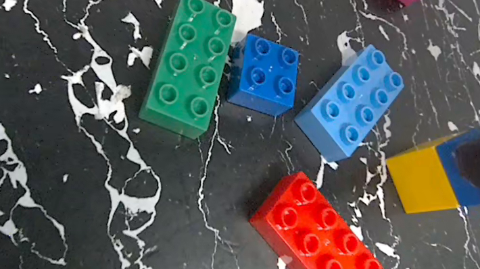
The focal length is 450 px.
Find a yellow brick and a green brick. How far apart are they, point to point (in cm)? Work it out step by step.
Yellow brick: at (418, 174), depth ≈ 25.6 cm
Green brick: at (188, 65), depth ≈ 22.2 cm
Difference across the image ≈ 14.0 cm
Depth difference = 25.6 - 22.2 = 3.4 cm
Straight-line distance = √(difference across the image² + depth difference²) = √(14.0² + 3.4²) = 14.4 cm
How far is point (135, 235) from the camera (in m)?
0.21
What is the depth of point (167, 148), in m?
0.23
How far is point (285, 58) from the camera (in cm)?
24.4
